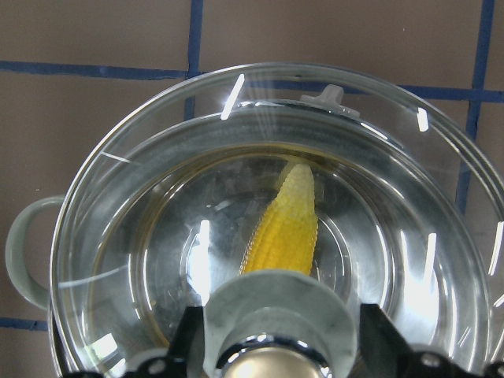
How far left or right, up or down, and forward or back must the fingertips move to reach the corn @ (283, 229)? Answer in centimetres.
right by 0.7, up by 2.5, forward by 8.1
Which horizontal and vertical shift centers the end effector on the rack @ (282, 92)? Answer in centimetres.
no rack in this image
